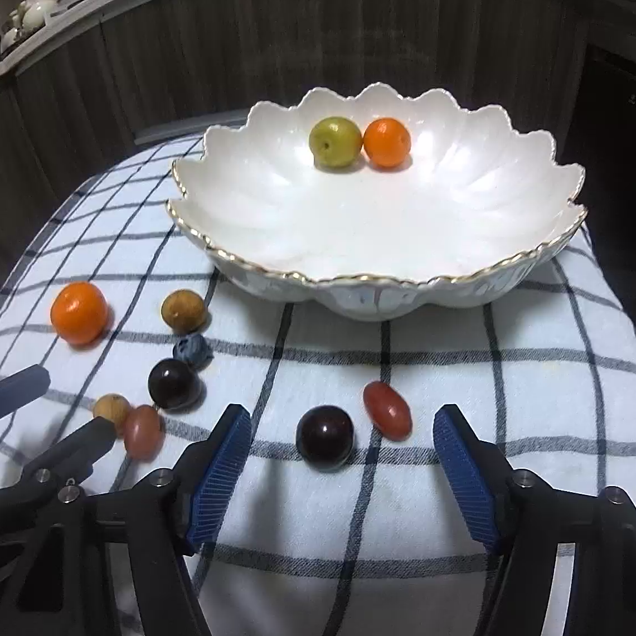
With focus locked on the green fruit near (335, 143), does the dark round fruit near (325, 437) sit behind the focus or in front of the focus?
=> in front of the focus
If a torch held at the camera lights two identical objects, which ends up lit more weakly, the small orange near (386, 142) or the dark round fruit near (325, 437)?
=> the small orange
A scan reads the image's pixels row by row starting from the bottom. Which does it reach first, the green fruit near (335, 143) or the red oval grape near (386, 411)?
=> the red oval grape
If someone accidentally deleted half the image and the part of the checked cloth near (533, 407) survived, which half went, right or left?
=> left
